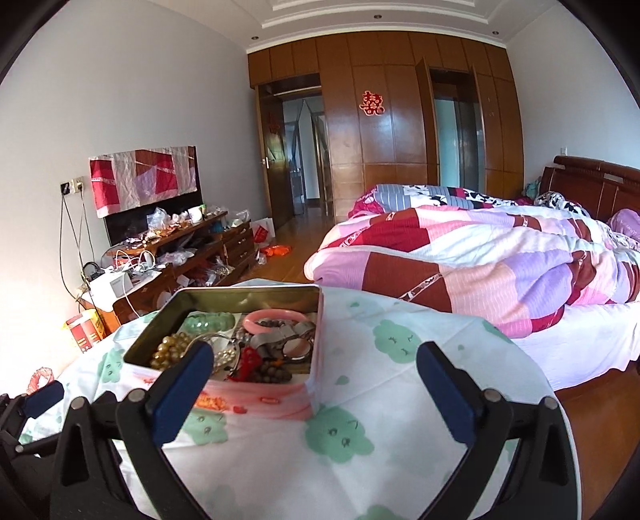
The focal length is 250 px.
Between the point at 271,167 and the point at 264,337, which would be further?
the point at 271,167

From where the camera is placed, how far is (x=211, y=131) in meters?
1.95

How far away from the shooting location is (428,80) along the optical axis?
180.2 centimetres

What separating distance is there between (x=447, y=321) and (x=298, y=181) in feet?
13.22

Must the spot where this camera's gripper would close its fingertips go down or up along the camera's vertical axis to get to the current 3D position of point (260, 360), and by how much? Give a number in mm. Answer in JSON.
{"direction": "down", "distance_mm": 40}

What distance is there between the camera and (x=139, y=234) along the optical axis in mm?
1210

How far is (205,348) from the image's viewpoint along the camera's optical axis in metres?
0.10

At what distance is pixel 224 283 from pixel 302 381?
5.216 ft

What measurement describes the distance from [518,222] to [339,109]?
2595 mm

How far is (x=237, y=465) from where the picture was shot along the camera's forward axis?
0.14m

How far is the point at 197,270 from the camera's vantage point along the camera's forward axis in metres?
1.51

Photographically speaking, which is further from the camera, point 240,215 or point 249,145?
point 249,145

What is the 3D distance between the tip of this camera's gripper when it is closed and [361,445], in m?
0.10

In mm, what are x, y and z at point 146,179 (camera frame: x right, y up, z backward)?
(-1048, 593, -1211)

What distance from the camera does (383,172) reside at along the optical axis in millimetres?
2671

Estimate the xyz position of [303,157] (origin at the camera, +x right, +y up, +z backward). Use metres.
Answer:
(-0.143, 1.956, -3.861)

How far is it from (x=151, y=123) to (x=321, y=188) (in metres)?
3.00

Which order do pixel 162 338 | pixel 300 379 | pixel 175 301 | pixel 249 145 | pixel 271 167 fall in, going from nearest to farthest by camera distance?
pixel 300 379
pixel 162 338
pixel 175 301
pixel 249 145
pixel 271 167

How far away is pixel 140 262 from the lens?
3.501 feet

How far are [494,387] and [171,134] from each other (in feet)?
7.26

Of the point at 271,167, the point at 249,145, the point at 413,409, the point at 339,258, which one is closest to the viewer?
the point at 413,409

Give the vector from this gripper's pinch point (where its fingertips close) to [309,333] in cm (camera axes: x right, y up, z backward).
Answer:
(-0.4, -2.2, -10.2)

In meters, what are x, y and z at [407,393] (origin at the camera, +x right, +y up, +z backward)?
(0.082, -0.104, -0.181)

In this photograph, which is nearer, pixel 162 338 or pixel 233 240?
pixel 162 338

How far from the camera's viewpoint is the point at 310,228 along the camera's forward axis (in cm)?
322.8

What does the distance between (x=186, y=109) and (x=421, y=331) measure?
2339 millimetres

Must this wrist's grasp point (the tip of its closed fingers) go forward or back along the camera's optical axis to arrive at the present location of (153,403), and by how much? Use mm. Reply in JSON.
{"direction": "back", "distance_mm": 71}
